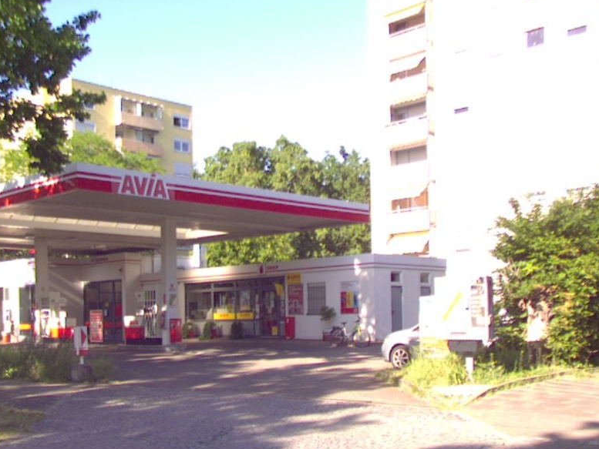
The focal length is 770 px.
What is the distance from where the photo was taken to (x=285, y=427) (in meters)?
10.0

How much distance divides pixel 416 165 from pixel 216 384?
3775 centimetres

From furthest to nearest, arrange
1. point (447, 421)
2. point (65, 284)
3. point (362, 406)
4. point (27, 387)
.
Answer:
point (65, 284)
point (27, 387)
point (362, 406)
point (447, 421)

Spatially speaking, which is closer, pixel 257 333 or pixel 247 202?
pixel 247 202

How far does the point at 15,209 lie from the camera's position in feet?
81.1

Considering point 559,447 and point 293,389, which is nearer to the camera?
point 559,447

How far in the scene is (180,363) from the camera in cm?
2065

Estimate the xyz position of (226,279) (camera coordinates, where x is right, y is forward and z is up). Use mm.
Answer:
(-3316, 34139, -2355)

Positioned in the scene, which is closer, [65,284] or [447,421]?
[447,421]

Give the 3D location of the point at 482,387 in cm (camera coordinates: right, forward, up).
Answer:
(285, 1228, -250)

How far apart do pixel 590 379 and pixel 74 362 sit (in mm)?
11363

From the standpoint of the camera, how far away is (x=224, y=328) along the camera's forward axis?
34017 millimetres

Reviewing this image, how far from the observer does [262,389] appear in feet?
48.2

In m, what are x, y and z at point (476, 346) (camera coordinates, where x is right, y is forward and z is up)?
(2.88, 12.92, -1.96)

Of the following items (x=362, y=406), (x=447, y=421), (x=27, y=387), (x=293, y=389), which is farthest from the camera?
(x=27, y=387)

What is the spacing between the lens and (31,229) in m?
30.4

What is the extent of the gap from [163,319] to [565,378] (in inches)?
636

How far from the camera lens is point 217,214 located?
27.5 m

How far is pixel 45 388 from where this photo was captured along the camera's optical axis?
51.3ft

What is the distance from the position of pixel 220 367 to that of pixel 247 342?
1209 cm

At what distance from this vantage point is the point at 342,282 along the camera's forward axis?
29.8 m

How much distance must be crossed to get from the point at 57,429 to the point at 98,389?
5.09 metres

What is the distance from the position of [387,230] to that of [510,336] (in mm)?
35621
